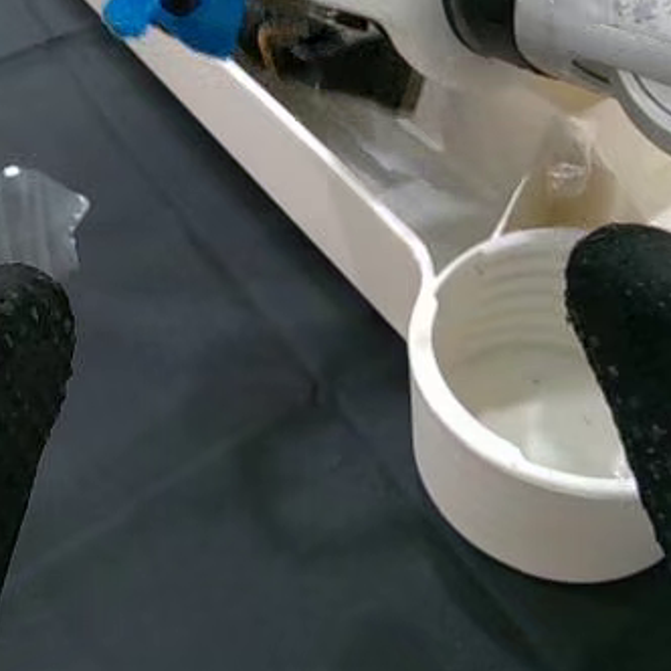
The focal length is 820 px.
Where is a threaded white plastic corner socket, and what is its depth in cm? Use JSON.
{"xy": [526, 429], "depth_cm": 18.1}
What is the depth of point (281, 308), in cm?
22.3
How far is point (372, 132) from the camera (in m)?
0.266
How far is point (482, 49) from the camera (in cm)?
17.0
